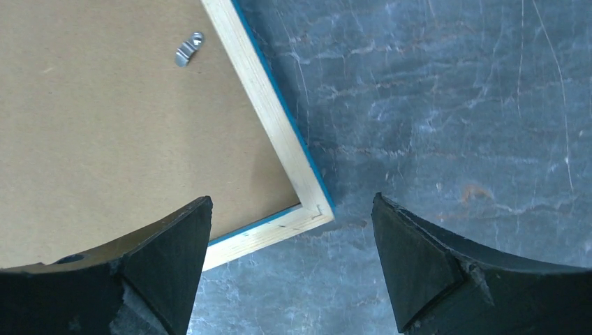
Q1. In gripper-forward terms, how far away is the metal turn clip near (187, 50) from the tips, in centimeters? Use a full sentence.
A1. The remaining forward travel before the fingers are even with the metal turn clip near (187, 50) is 8.9 cm.

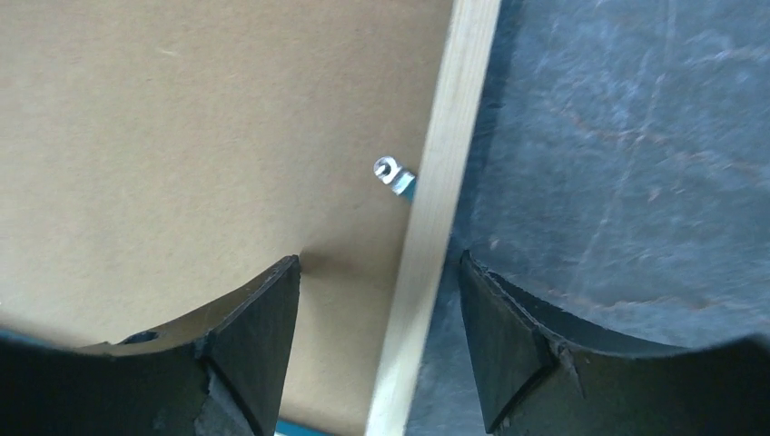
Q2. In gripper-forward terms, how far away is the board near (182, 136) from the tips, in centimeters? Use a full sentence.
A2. The remaining forward travel before the fingers are even with the board near (182, 136) is 5.0 cm.

